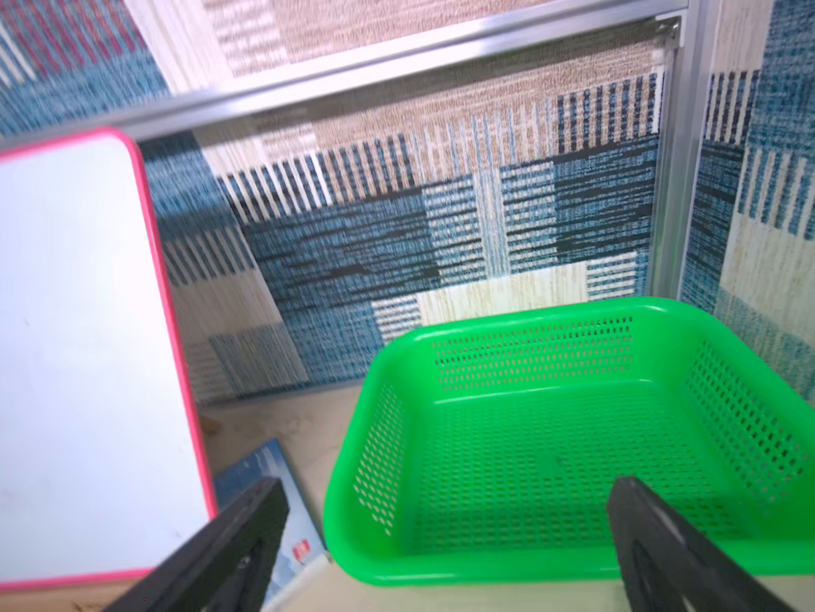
(1) How far into the scene is the basket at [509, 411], counting from the camera?
Solution: approx. 426 mm
(2) Quick one: lateral offset from the jaws to the basket?
Solution: 74 mm right
(3) fingers to the blue book how far
Solution: approx. 332 mm
